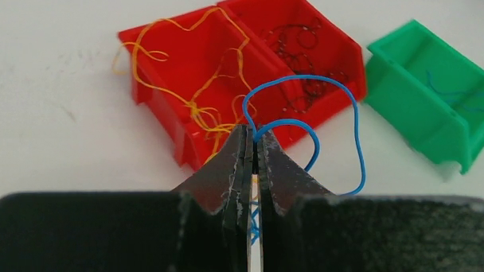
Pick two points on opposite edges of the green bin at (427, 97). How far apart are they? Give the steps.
True size ≈ 13.4 cm
Opposite edges: (400, 132), (458, 53)
Apparent size = √((458 − 400)² + (132 − 53)²) = 98 px
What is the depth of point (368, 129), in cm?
44.3
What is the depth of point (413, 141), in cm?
43.7
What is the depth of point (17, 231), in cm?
3.1
